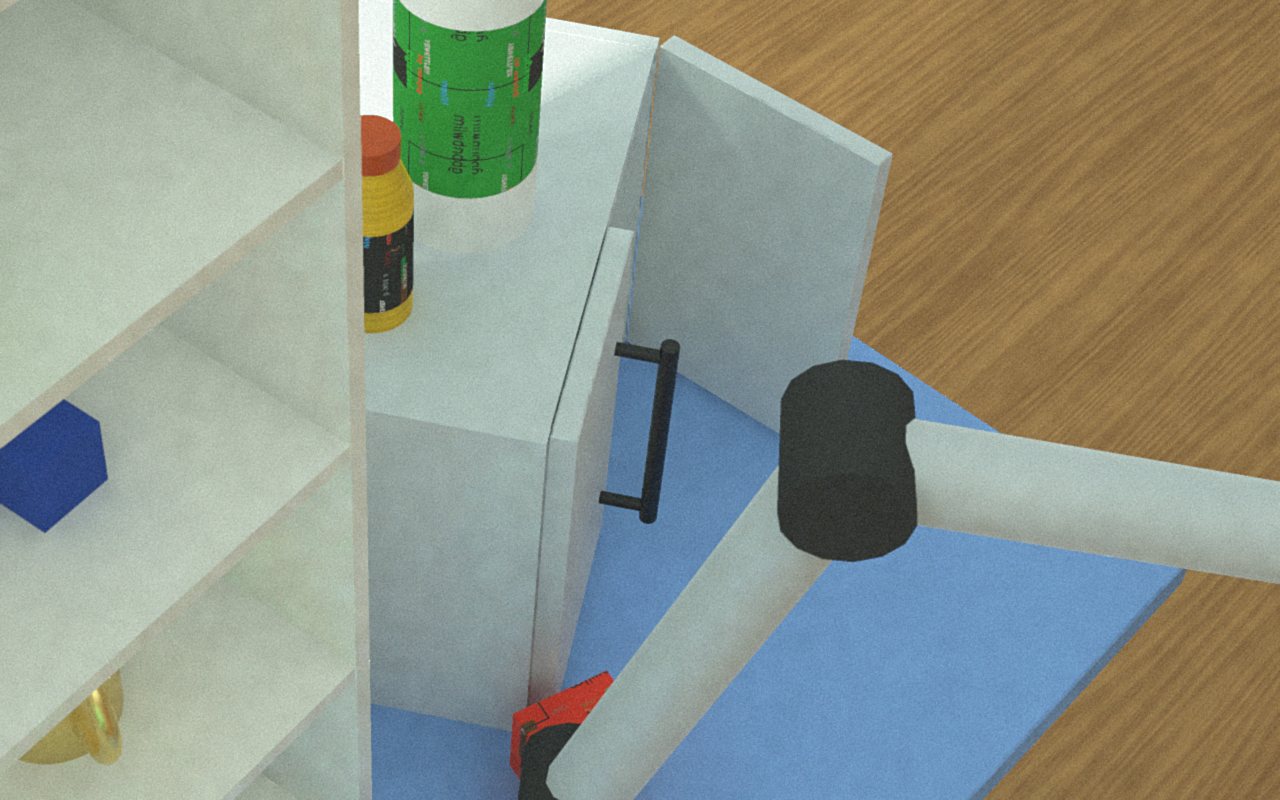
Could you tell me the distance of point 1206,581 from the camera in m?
2.55

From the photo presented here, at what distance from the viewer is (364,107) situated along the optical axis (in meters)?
1.25

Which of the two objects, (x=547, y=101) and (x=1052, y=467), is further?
(x=547, y=101)

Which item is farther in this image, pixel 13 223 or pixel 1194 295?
pixel 1194 295

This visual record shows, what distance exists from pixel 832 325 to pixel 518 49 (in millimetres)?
346

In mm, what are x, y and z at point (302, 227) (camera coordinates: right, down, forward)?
(-135, -69, 894)

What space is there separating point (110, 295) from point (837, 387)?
0.985ft

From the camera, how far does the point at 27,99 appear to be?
33.73 inches

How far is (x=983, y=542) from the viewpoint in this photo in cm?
141.5

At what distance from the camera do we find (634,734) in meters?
1.06

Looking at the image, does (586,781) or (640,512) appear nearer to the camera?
(586,781)

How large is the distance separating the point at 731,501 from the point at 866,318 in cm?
138.9

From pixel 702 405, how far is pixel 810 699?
236 mm

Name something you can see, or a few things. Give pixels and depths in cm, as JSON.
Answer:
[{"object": "block", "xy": [52, 465], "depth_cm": 90.9}]

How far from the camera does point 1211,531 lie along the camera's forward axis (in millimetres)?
942

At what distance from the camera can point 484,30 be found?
3.521 feet

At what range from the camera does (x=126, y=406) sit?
979 mm

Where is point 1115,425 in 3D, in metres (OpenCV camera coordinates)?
(0.573, 0.031, 2.695)
